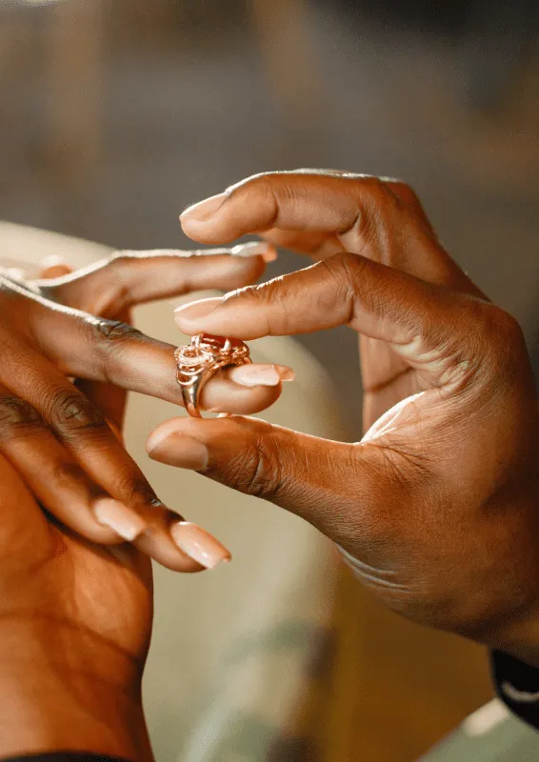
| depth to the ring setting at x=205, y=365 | 29.1 centimetres |
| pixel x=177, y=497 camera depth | 38.6 centimetres |
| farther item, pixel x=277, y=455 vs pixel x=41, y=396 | pixel x=41, y=396 |
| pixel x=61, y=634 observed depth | 27.5 centimetres |
